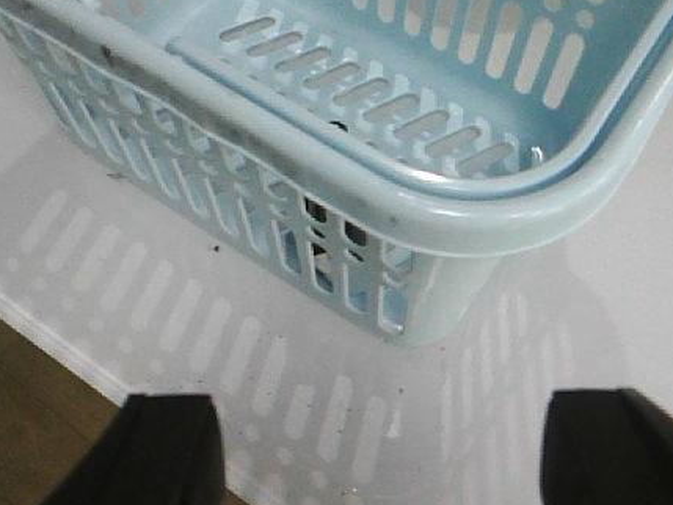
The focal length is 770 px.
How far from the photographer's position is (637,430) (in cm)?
10.0

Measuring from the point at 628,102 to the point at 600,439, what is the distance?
16.9cm

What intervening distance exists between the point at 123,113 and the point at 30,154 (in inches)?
5.16

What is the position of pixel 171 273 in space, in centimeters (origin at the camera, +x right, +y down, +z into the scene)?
(-8.8, 1.1, 41.7)

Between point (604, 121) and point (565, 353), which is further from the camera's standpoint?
point (565, 353)

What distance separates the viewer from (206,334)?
0.401 metres

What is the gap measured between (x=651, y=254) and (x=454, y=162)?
122 millimetres

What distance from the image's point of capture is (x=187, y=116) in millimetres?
255

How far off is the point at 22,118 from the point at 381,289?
10.28 inches

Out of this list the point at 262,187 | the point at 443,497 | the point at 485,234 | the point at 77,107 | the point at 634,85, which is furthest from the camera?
the point at 77,107

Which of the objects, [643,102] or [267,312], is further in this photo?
[267,312]

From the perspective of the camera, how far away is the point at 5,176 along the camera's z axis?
1.461ft

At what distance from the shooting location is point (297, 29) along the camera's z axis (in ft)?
1.624

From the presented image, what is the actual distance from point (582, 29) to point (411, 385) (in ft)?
0.656

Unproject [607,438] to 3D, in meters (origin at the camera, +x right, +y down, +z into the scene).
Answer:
(0.035, 0.024, 0.099)

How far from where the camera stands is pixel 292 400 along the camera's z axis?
0.385 metres

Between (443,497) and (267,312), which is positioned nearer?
(443,497)

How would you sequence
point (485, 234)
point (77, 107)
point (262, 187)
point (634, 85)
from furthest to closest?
point (77, 107)
point (262, 187)
point (634, 85)
point (485, 234)

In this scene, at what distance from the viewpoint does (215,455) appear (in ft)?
0.358

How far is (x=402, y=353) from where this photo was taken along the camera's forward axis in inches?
15.64

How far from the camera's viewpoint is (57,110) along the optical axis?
41.6cm

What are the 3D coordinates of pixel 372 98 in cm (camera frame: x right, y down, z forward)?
(2.2, -9.4, 46.8)

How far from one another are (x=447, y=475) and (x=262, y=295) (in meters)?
0.131
